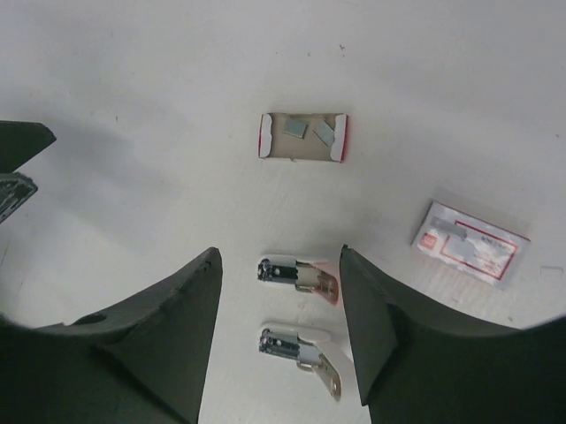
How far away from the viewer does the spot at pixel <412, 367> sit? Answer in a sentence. Relative to the camera, the spot at pixel <412, 367> sits at a depth of 6.8 cm.
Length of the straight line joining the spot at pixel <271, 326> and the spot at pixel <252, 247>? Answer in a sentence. A string stretched from the spot at pixel <271, 326> to the spot at pixel <252, 247> would measure 7.0 cm.
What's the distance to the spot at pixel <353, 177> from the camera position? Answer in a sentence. In camera coordinates, the spot at pixel <353, 177> has a depth of 27.9 cm.
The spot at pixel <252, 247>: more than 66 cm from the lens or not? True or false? False.
